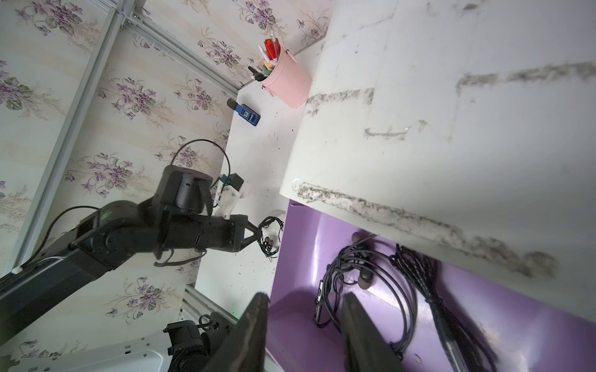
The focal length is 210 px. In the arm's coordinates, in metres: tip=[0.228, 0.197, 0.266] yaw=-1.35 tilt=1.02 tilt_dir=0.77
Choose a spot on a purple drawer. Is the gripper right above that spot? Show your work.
Purple drawer: pixel (322, 232)
Going straight down, the gripper lands at: (389, 287)
Error right in the image ≈ -0.059 m
Error up in the image ≈ 0.046 m
Image right, in the arm's axes = (cos(yaw), sin(yaw)) = (cos(-1.35), sin(-1.35)) = (0.219, -0.976)
Image up, in the arm's axes = (-sin(yaw), cos(yaw)) = (0.976, 0.219)
Move = error right * image right + error up * image up = -0.059 * (0.219, -0.976) + 0.046 * (0.976, 0.219) = (0.032, 0.068) m
Goal = tip + move = (0.228, 0.197) + (0.032, 0.068) = (0.260, 0.265) m
Length of the move = sqrt(0.032^2 + 0.068^2) = 0.075 m
Lined up (within 0.02 m)? 0.075 >= 0.02, so no
